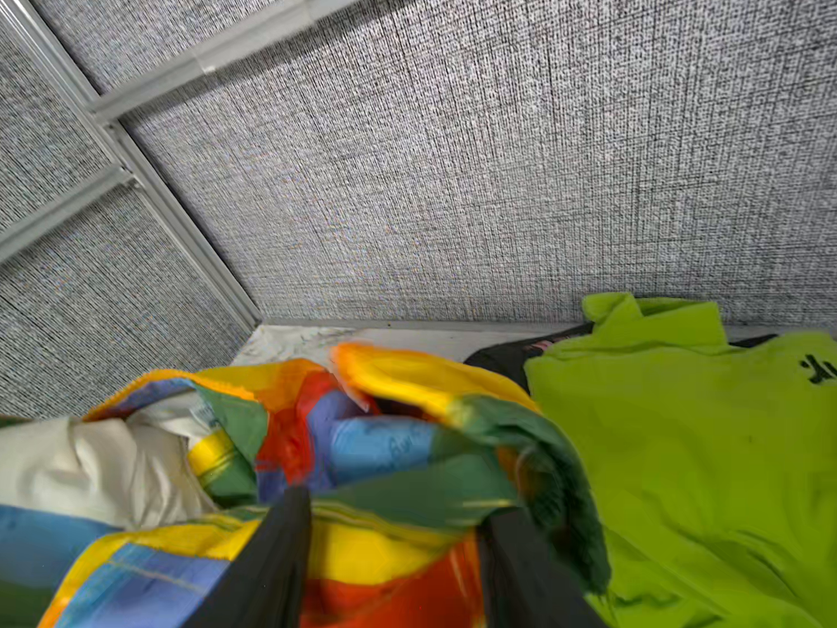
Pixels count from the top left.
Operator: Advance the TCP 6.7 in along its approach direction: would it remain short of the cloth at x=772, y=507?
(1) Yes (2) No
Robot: (2)
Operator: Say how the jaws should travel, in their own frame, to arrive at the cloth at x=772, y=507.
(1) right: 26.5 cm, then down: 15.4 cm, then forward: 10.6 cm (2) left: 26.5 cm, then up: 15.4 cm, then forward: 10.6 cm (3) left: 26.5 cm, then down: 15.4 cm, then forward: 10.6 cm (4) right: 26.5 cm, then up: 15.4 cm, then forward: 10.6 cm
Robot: (1)
